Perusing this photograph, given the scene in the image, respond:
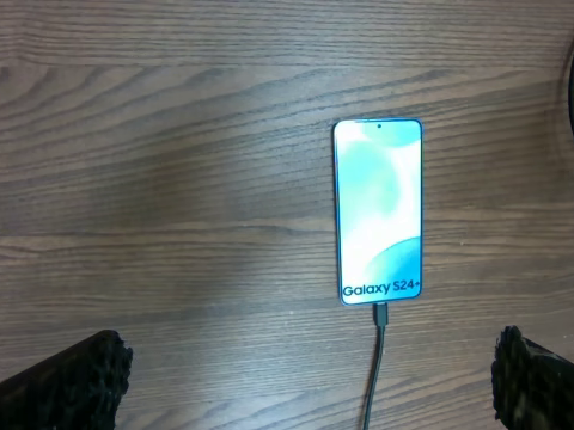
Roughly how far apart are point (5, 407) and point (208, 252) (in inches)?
10.26

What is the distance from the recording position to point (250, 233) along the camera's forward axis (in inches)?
12.81

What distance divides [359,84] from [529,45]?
0.158m

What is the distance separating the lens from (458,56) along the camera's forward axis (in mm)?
318

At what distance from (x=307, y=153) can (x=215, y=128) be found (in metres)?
0.075

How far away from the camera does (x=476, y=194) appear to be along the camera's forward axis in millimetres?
341

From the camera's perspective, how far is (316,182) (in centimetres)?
32.4

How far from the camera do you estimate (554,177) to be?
34.7 cm

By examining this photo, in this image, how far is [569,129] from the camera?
340 millimetres

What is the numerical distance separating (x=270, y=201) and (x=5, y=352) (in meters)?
0.241

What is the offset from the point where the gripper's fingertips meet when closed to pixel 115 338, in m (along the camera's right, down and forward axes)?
(-0.047, -0.004, 0.000)

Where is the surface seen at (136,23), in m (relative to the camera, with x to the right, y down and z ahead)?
(-0.108, -0.140, 0.290)

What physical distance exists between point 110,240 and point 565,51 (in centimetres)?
42.1

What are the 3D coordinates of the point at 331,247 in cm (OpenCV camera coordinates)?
(3.9, 2.8, 33.5)

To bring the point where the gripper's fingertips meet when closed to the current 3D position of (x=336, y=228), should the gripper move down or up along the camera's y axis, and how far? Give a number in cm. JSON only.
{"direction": "up", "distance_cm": 2.2}

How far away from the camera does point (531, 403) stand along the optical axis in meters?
0.079

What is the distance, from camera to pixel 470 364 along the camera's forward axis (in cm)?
37.2

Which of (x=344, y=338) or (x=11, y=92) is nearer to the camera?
(x=11, y=92)

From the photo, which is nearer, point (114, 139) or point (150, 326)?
point (114, 139)

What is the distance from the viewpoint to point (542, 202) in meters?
0.350

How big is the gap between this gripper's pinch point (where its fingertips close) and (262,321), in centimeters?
25.3

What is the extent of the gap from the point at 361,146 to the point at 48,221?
25.0 cm

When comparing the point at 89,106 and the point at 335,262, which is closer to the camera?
the point at 89,106

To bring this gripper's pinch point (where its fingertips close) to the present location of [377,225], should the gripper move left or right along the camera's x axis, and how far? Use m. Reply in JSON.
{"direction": "right", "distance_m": 0.071}

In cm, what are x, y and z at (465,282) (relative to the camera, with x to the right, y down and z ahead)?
(17.0, 6.4, 35.5)
